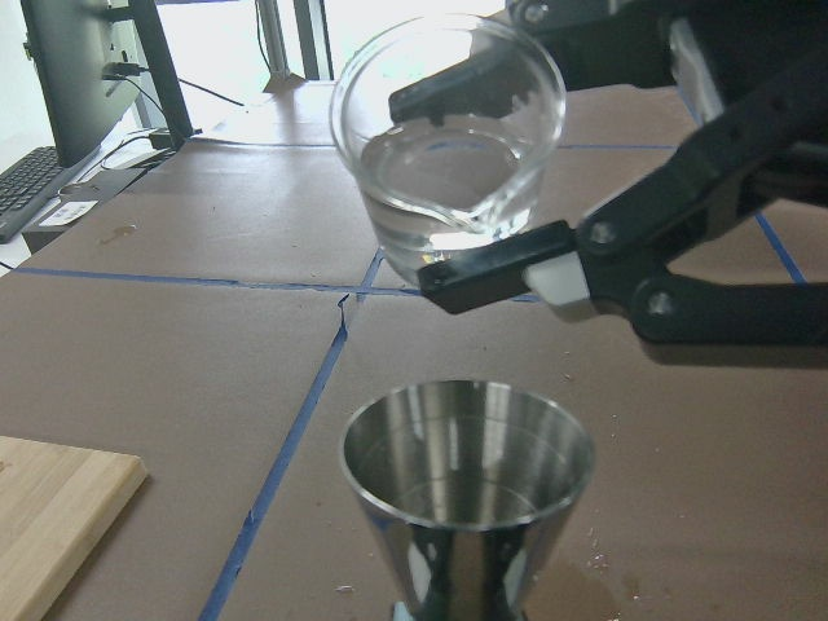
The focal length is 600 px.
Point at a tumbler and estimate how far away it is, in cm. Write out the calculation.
Position in the image: (446, 144)
Edges: (354, 179), (560, 76)
Apparent size = sqrt((560 - 354)^2 + (179 - 76)^2) = 230 px
Physical size: about 5.3 cm
Depth = focal length * physical size / apparent size = 600 * 5.3 / 230 = 13.8 cm
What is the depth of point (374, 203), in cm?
14.4
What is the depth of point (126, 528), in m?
0.370
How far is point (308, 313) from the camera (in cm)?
55.4
